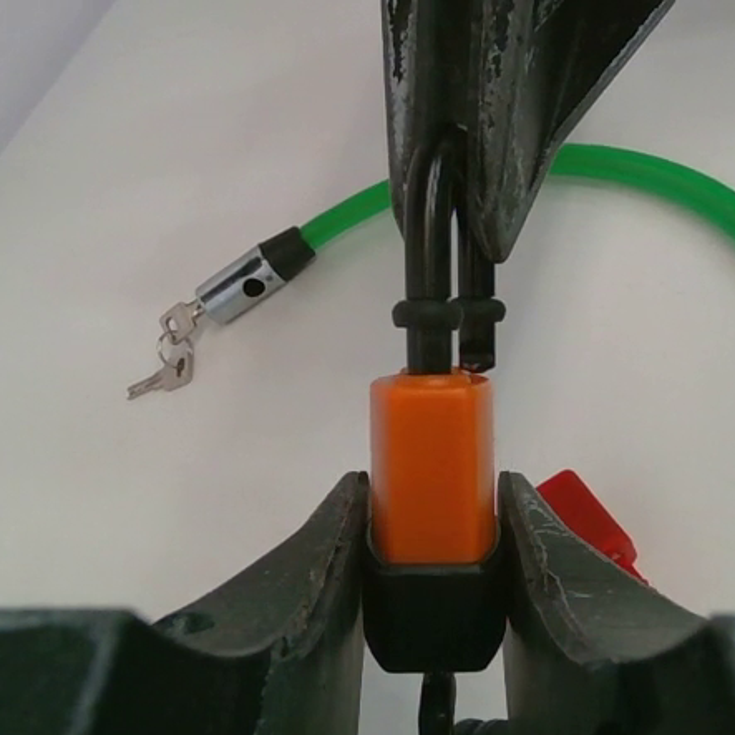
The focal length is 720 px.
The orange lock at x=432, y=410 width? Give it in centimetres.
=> 1.9 centimetres
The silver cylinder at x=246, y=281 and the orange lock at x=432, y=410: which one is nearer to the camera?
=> The orange lock
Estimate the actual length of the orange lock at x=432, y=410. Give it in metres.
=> 0.028 metres
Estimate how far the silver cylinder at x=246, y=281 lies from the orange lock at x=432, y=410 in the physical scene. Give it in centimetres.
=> 25.5 centimetres
